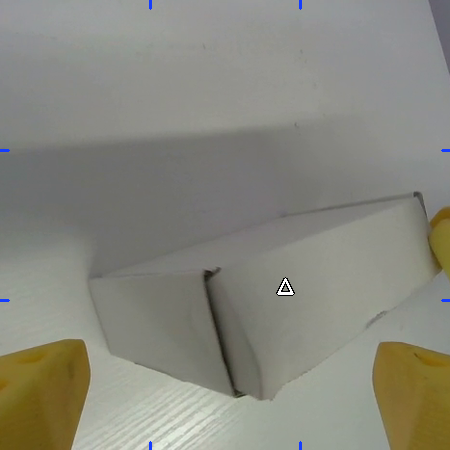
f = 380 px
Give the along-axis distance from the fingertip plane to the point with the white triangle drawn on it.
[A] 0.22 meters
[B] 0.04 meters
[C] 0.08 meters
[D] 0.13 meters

[B]

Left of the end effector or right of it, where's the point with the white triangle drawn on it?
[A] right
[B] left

[A]

